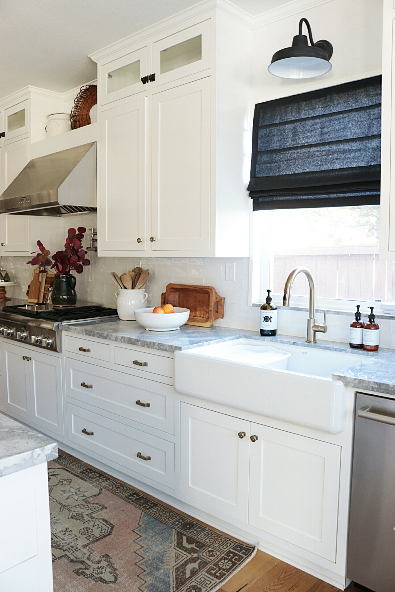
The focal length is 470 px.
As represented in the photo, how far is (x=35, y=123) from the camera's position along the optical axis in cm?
410

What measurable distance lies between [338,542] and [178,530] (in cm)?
81

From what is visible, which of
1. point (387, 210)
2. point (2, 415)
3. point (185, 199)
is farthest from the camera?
point (185, 199)

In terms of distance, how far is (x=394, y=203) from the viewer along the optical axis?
1972mm

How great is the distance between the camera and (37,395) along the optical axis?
3.49m

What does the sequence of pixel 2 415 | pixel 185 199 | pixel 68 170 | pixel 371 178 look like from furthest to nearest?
pixel 68 170
pixel 185 199
pixel 371 178
pixel 2 415

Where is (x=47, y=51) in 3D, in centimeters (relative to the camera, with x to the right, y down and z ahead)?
(-104, -170, 327)

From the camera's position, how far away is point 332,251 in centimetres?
263

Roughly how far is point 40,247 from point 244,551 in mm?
2755

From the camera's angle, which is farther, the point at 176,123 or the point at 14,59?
the point at 14,59

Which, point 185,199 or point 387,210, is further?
point 185,199

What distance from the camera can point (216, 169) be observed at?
2.63 metres

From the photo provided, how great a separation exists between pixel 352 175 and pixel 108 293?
223 cm

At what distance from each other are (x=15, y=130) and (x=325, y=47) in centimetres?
295

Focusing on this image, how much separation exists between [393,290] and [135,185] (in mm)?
1710

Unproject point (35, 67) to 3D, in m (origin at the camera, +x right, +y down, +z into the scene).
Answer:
(-1.23, -1.74, 3.61)

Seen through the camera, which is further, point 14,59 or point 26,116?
point 26,116

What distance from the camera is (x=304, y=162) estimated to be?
263 centimetres

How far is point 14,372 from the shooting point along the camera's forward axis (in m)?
3.72

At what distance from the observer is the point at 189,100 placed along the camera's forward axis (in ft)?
8.93

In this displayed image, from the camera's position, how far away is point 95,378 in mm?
2938

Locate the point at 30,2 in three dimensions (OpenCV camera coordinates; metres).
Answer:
(-0.92, -1.62, 2.61)

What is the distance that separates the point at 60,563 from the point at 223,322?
5.29 feet
